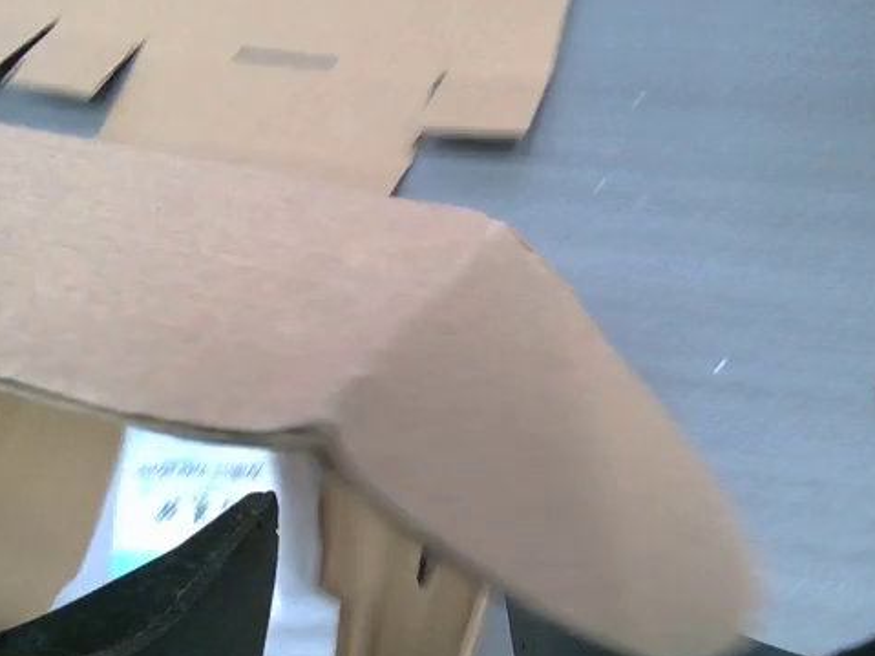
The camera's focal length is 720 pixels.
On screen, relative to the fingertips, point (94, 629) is lower.
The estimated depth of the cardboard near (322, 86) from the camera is 38.3 cm.
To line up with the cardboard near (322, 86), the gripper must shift left.
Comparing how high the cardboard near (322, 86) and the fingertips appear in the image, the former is higher.
